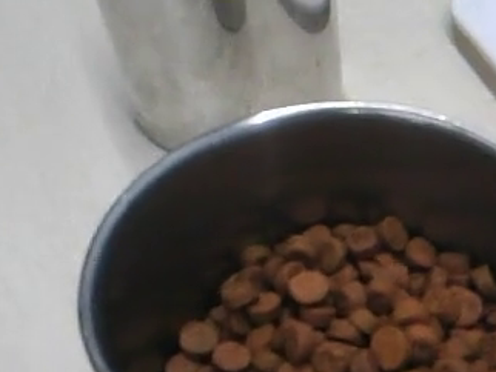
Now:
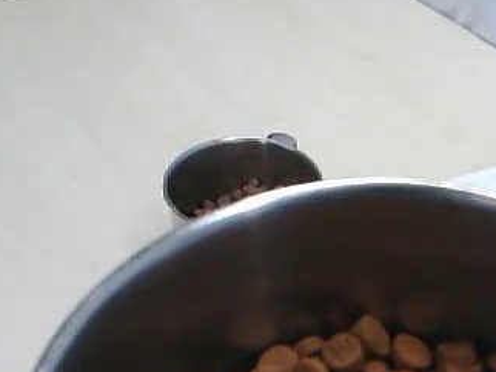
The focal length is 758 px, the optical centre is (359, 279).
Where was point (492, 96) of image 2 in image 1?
out of view
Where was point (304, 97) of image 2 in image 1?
out of view
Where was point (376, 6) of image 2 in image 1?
out of view
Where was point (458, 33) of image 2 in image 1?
out of view
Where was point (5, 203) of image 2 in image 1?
out of view
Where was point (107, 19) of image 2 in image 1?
out of view
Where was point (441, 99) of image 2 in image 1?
out of view
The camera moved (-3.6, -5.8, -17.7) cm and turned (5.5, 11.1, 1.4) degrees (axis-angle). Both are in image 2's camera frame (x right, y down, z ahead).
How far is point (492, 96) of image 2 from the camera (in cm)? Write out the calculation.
In image 1: out of view, so can't triangulate
Depth by eye ≈ 71.6 cm
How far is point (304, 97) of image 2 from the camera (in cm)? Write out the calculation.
In image 1: out of view, so can't triangulate
Depth by eye ≈ 67.5 cm
